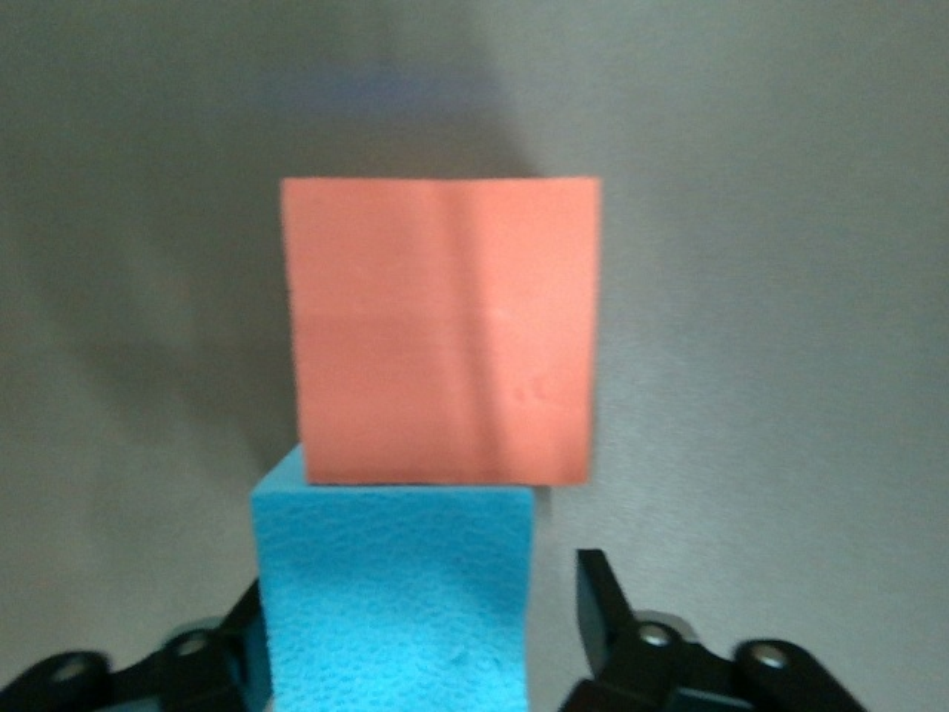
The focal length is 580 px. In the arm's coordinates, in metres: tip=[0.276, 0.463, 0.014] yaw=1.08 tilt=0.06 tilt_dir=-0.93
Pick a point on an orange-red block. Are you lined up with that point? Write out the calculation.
Orange-red block: at (442, 331)
Spot straight below the gripper: (440, 567)
Gap right in the image: about 0.006 m
Gap up in the image: about 0.072 m
Image right, in the arm's axes = (cos(yaw), sin(yaw)) = (cos(1.08), sin(1.08)) = (0.471, 0.882)
Image up, in the arm's axes = (-sin(yaw), cos(yaw)) = (-0.882, 0.471)
Move = gap right * image right + gap up * image up = 0.006 * (0.471, 0.882) + 0.072 * (-0.882, 0.471) = (-0.061, 0.039) m
Goal = tip + move = (0.276, 0.463) + (-0.061, 0.039) = (0.215, 0.502) m
Distance to move = sqrt((-0.061)^2 + 0.039^2) = 0.072 m
Lined up (within 0.02 m)? 0.072 >= 0.02, so no
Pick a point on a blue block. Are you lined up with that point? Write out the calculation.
Blue block: at (393, 594)
Spot straight below the gripper: (440, 567)
Gap right in the image: about -0.006 m
Gap up in the image: about 0.018 m (as if seen from straight overhead; perspective puts the point's pixel below the landing spot)
Image right, in the arm's axes = (cos(yaw), sin(yaw)) = (cos(1.08), sin(1.08)) = (0.471, 0.882)
Image up, in the arm's axes = (-sin(yaw), cos(yaw)) = (-0.882, 0.471)
Move = gap right * image right + gap up * image up = -0.006 * (0.471, 0.882) + 0.018 * (-0.882, 0.471) = (-0.019, 0.003) m
Goal = tip + move = (0.276, 0.463) + (-0.019, 0.003) = (0.257, 0.466) m
Distance to move = sqrt((-0.019)^2 + 0.003^2) = 0.019 m
Lined up (within 0.02 m)? 0.019 < 0.02, so yes
